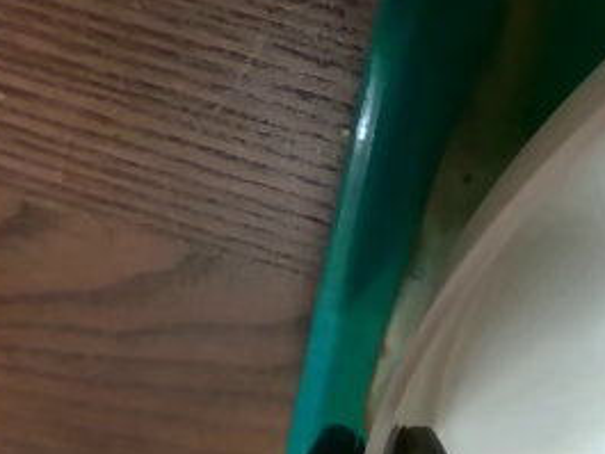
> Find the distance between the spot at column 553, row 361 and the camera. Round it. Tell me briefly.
The depth is 10 centimetres.
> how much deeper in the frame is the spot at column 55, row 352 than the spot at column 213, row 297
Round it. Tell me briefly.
Roughly 2 centimetres.
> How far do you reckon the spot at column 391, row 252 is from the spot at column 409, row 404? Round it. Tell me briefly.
It comes to 3 centimetres.
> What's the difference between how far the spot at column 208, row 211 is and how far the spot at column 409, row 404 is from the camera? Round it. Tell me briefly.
Looks like 3 centimetres.
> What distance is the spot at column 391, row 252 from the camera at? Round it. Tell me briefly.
Its depth is about 12 centimetres.
